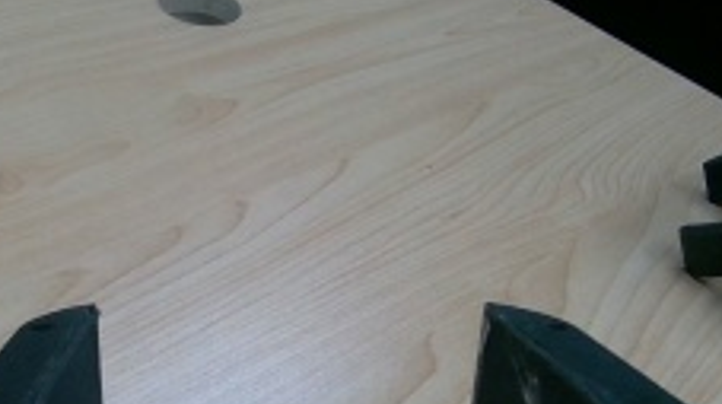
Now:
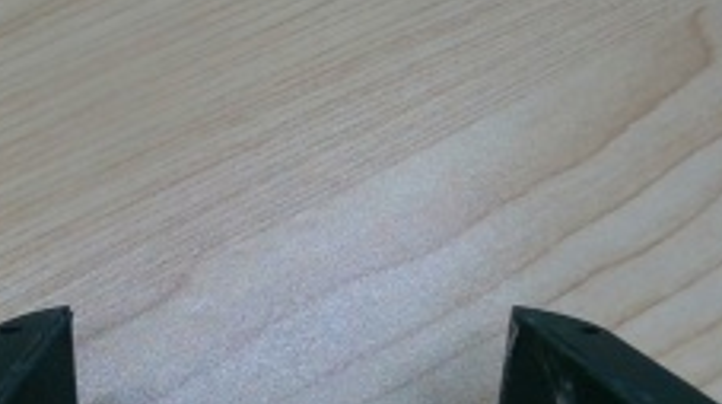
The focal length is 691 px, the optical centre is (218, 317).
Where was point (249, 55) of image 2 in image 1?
[164, 364]
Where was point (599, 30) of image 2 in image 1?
[373, 347]
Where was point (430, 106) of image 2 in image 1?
[274, 402]
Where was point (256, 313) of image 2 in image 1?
out of view
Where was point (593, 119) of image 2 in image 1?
out of view
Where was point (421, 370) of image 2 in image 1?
out of view
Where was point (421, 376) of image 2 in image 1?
out of view
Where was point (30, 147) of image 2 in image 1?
out of view
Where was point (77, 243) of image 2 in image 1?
out of view
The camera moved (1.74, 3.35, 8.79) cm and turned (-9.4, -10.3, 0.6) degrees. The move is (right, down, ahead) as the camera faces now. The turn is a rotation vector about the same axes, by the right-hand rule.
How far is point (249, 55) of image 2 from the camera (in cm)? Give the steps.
Same point in image 1: (164, 364)
Lens distortion: small
Without the rotation = (164, 364) rotated by (9.4, 10.3, -0.6) degrees = (289, 250)
Shift in y = 250 - 55 = 195 px
Pixels from centre = 250 - 317 = -67 px
Depth = (focal length * move down - pixels from centre * move ahead) / shift = (691 * 3.35 - (-67) * 8.79) / 195 = (2314.85 - (-588.93)) / 195 = 2903.78 / 195 = 14.9 cm
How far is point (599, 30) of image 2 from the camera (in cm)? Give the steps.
Same point in image 1: (373, 347)
Lens distortion: small
Without the rotation = (373, 347) rotated by (9.4, 10.3, -0.6) degrees = (512, 229)
Shift in y = 229 - 30 = 199 px
Pixels from centre = 229 - 317 = -88 px
Depth = (focal length * move down - pixels from centre * move ahead) / shift = (691 * 3.35 - (-88) * 8.79) / 199 = (2314.85 - (-773.52)) / 199 = 3088.37 / 199 = 15.5 cm
